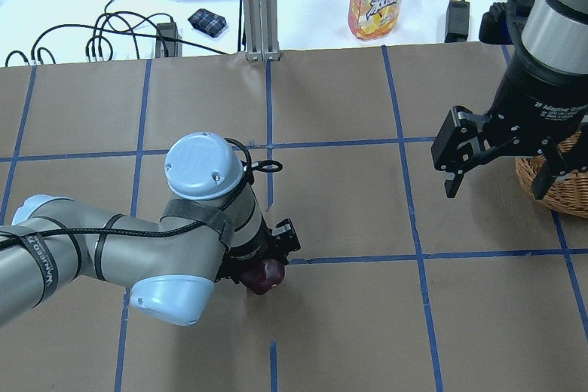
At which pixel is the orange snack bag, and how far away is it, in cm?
(367, 19), 114.0 cm
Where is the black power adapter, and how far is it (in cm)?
(169, 41), 117.7 cm
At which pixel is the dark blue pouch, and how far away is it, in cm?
(209, 23), 120.6 cm
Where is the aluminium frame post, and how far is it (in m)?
(260, 16), 0.973 m
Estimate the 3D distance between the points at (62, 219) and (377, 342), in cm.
50.5
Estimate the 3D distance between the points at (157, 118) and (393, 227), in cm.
49.9
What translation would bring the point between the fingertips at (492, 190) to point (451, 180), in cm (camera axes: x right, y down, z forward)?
-5.1, -0.7, -2.0
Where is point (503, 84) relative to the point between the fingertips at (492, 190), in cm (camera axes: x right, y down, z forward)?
-4.2, -7.2, -11.7
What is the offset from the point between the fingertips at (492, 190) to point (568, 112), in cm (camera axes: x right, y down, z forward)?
0.0, -4.1, -13.8
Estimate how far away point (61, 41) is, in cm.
123.4
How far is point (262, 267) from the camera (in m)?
0.80
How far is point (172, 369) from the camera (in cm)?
82.1
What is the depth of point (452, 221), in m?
0.90
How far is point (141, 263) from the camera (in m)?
0.53
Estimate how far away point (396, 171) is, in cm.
94.4
